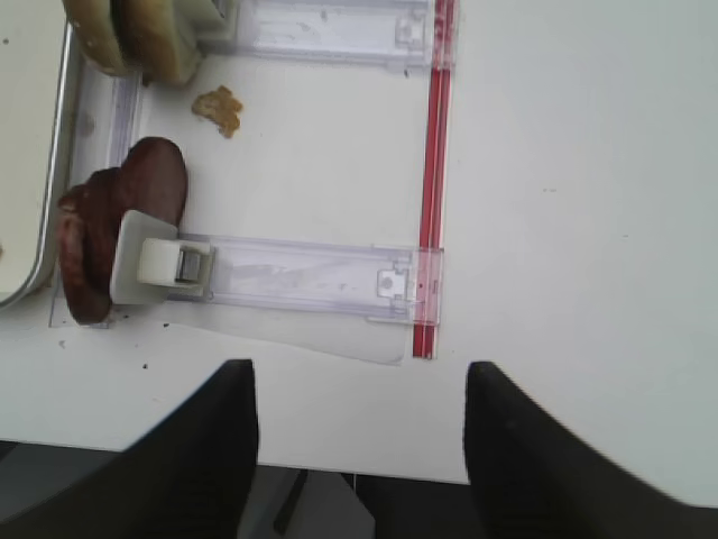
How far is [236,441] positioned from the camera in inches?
4.06

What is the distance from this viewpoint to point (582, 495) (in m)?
0.070

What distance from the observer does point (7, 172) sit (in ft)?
0.936

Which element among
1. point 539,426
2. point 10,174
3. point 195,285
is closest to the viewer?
point 539,426

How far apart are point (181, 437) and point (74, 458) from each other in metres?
0.251

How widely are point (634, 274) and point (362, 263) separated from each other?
0.440 feet

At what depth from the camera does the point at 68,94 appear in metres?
0.275

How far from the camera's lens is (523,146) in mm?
281

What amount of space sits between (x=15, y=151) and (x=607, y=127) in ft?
0.999

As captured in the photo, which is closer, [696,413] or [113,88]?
[696,413]

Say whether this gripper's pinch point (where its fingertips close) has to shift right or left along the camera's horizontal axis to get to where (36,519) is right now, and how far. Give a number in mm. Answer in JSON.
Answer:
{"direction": "left", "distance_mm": 38}

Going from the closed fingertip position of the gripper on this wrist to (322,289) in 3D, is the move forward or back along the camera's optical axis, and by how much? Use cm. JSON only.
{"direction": "forward", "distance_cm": 15.7}

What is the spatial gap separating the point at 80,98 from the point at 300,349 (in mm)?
173

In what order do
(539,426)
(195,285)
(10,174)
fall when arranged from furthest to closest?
(10,174)
(195,285)
(539,426)

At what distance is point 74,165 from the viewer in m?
0.287

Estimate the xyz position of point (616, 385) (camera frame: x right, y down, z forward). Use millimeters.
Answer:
(123, 64, 267)

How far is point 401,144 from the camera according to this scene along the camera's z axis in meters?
0.283

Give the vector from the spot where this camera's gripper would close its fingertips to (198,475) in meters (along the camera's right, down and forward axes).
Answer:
(-0.025, 0.001, -0.036)

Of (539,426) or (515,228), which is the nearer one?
(539,426)

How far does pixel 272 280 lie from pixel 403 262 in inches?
2.64

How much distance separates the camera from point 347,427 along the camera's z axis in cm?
26.9

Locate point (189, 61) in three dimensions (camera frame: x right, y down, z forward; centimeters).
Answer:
(-8.3, -9.2, 26.4)

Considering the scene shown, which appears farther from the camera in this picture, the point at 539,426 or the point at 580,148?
the point at 580,148

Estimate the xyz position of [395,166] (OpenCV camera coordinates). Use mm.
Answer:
(17, -44, 282)

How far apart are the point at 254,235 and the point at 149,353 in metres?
0.078

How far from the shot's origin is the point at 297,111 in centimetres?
28.6

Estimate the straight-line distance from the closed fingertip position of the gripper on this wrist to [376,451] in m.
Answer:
0.161
